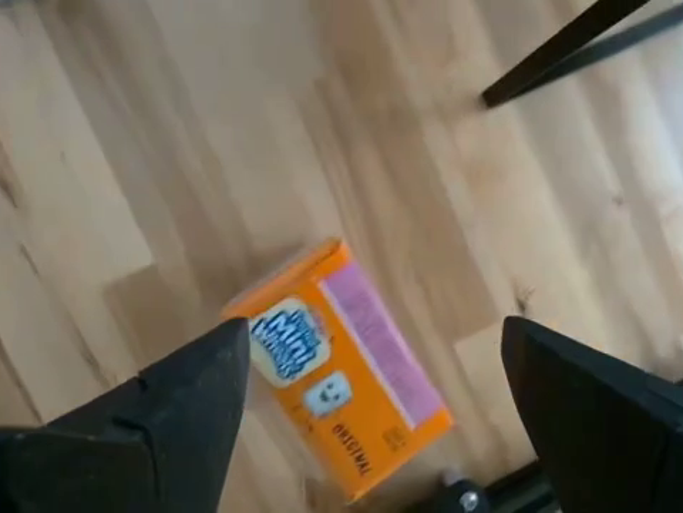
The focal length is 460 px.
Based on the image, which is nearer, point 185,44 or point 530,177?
point 185,44

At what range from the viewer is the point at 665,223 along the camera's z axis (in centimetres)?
28.1

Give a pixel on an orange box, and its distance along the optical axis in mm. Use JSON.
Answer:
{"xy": [340, 372], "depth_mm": 138}

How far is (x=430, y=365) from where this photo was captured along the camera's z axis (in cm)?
26.5

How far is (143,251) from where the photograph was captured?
9.63 inches

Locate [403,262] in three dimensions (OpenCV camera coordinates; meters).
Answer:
(0.035, 0.004, 0.262)

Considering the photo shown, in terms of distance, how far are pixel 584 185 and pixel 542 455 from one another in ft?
0.750

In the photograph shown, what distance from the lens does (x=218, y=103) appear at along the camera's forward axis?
9.76 inches

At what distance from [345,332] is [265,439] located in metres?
0.148

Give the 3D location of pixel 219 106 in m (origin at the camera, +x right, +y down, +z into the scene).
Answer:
(-0.066, -0.081, 0.248)

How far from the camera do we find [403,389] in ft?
0.462

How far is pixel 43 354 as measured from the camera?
0.240 metres

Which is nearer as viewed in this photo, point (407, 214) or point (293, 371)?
point (293, 371)

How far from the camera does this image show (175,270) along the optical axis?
24.7cm

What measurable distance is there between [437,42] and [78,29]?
19.4 cm

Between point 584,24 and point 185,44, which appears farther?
point 185,44

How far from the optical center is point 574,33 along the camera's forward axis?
187 mm
